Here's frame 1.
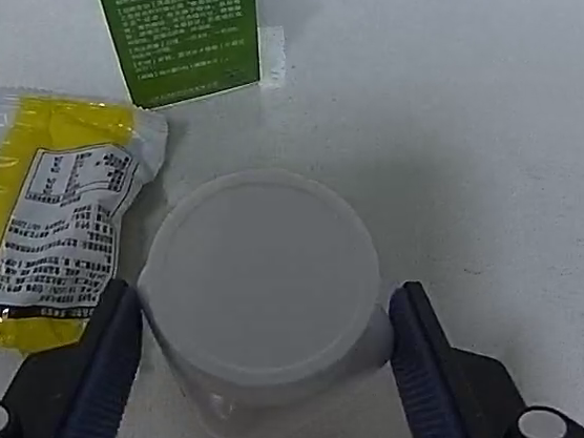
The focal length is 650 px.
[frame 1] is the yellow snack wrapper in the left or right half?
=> Left
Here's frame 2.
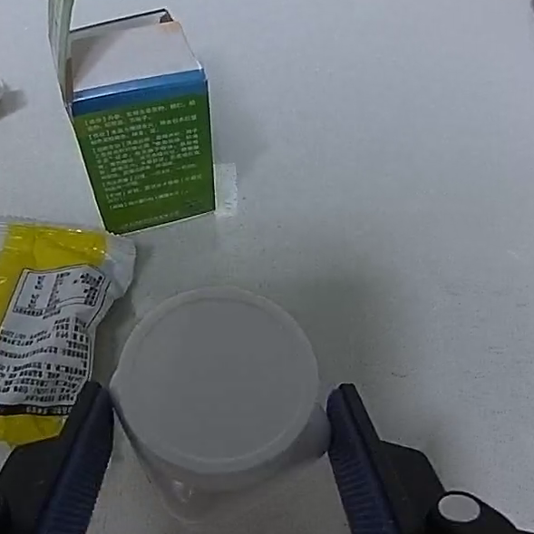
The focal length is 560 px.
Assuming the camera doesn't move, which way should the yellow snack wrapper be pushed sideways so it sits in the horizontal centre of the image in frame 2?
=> Right
